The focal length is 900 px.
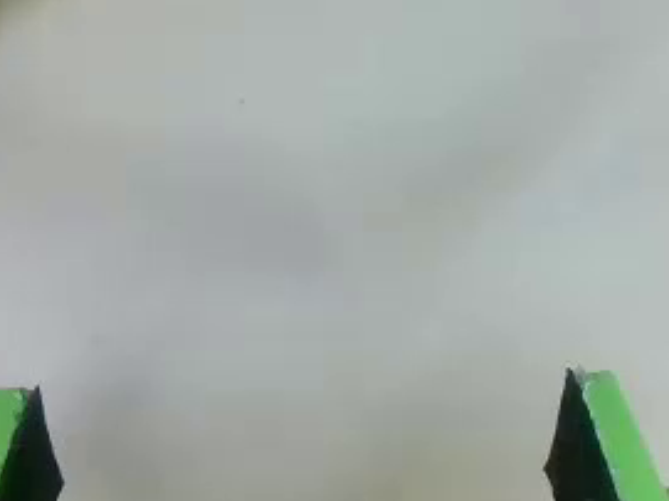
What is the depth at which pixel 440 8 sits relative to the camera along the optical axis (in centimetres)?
23.4

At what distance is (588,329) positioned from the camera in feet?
0.762

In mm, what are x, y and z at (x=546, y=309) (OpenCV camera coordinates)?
(56, 16, 233)

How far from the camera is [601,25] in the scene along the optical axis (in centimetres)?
23.2

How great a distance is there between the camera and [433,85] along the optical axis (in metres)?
0.235

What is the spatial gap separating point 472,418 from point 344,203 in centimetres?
6.7

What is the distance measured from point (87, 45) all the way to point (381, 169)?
8.9cm

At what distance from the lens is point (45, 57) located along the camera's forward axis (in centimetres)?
24.1

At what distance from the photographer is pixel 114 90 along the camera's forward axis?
0.240 meters

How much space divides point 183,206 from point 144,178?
13 millimetres

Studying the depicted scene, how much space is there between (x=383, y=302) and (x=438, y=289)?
0.015 metres

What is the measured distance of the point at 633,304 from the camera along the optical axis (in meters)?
0.231

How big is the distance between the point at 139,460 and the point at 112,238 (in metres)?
0.062

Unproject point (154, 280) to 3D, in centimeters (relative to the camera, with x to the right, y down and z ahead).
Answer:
(-4.9, 0.8, 23.9)

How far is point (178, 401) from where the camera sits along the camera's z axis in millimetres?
239

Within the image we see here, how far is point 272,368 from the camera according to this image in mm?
237

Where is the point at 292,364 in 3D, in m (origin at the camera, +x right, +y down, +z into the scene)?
(-0.011, 0.030, 0.237)
